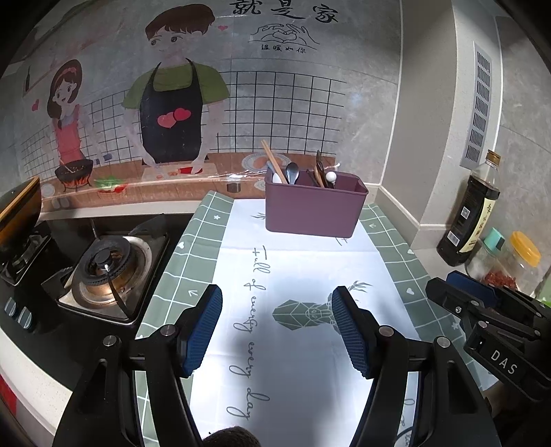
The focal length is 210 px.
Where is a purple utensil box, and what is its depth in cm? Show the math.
Pixel: (299, 208)
Edges: (266, 200), (362, 206)
Apparent size = √((362 − 266)² + (206 − 200)²) = 96 px
True size ≈ 17.8 cm
Distance from the camera = focal length × true size ÷ apparent size = 210 × 17.8 ÷ 96 = 38.9 cm
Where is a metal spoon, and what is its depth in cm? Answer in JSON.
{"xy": [291, 171], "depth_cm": 40.3}
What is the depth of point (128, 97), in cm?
33.5
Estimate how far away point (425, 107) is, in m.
0.30
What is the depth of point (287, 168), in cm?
40.1
